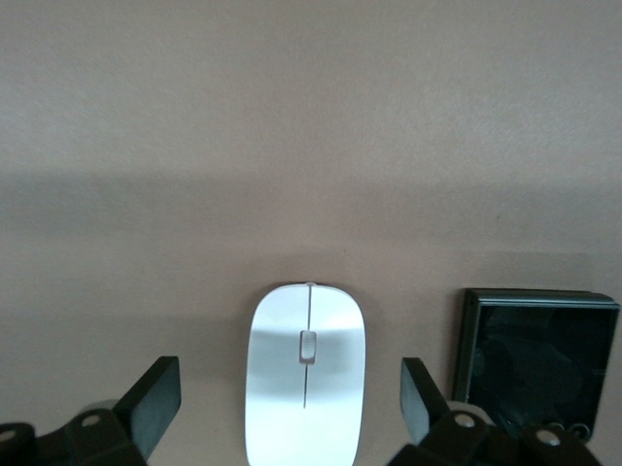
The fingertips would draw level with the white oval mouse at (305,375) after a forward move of 1.0 centimeters.
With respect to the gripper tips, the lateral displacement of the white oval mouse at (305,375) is 0.6 centimeters right.
